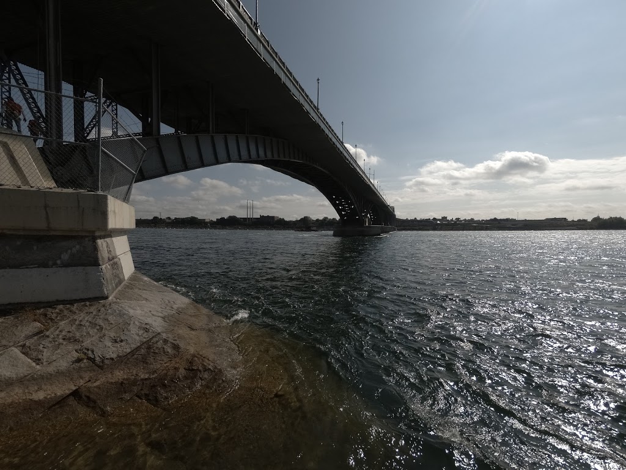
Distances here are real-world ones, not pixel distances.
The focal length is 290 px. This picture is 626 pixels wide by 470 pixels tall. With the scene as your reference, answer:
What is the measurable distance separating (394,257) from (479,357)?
21.2 metres

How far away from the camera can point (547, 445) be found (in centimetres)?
367

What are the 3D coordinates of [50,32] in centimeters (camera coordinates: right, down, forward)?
(-829, -638, 909)

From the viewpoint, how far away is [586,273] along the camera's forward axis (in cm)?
1945

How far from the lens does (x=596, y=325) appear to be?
8.53 meters

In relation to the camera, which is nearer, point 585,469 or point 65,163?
point 585,469

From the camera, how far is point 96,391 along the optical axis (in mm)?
3805

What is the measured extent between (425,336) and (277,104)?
17.9 meters

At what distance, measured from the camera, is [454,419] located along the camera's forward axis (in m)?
4.14

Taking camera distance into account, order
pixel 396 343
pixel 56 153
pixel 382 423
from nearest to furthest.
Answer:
1. pixel 382 423
2. pixel 396 343
3. pixel 56 153

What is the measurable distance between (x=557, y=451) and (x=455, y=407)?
3.93 ft

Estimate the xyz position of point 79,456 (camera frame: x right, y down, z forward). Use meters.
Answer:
(-2.43, 2.30, 2.99)

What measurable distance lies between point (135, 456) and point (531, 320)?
10.3 m

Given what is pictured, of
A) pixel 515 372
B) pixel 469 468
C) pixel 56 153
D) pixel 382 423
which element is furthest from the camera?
pixel 56 153

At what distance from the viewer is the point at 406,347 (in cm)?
670

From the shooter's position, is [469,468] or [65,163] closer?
[469,468]

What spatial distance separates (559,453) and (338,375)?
3.10 meters

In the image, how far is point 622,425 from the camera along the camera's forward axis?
4.11 meters

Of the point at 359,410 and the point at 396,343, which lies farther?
the point at 396,343

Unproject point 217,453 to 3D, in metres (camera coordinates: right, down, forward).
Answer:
(-1.04, 2.39, 3.16)

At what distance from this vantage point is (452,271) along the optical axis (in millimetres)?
18938

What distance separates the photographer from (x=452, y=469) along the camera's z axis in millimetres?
3234

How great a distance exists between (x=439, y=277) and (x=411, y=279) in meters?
1.97
